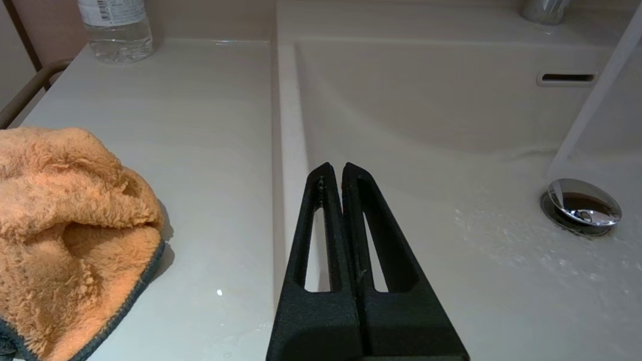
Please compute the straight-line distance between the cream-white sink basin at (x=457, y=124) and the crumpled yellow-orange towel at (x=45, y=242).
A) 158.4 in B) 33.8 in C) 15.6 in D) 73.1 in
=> C)
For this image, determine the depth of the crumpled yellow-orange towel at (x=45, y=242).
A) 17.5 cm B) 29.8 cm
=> A)
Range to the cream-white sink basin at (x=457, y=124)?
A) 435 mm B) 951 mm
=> A)
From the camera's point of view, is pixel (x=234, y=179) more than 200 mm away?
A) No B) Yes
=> B)
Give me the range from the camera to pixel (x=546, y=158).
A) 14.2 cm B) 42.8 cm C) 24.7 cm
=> B)
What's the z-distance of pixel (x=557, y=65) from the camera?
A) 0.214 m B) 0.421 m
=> B)
